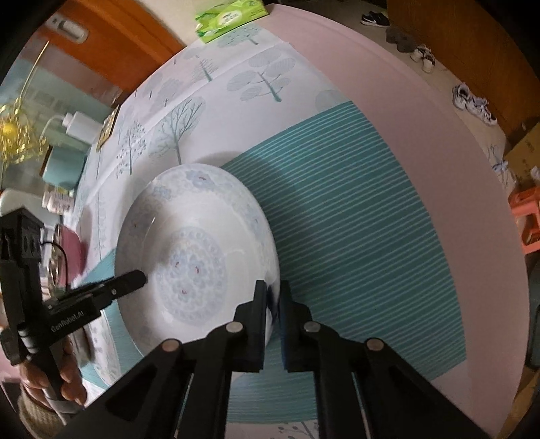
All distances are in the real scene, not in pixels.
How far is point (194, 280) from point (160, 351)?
9.9 cm

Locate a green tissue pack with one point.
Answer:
(229, 18)

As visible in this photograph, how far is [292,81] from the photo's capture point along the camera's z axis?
0.530 ft

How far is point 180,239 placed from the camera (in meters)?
0.166

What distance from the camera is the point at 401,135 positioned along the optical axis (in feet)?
0.397

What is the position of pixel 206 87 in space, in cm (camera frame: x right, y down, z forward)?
(-8.1, -18.4, 20.5)

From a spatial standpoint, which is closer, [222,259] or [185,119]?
[222,259]

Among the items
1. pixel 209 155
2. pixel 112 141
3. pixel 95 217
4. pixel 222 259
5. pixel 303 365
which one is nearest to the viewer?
pixel 303 365

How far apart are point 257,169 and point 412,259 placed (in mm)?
131

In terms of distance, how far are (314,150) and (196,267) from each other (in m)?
0.129

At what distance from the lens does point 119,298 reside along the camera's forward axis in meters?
0.157

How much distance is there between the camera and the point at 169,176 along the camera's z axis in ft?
0.509

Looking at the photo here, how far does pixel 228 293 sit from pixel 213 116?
176mm

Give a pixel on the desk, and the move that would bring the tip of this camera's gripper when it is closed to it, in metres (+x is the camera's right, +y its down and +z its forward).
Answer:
(387, 111), offset (0.094, -0.134, -0.003)

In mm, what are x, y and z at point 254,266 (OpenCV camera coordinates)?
(-11, 23, 139)

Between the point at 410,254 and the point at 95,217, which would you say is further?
the point at 95,217

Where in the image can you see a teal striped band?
(354,209)

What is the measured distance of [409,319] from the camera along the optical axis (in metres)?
0.103

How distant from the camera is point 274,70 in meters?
0.172

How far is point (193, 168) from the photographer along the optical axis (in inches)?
5.79
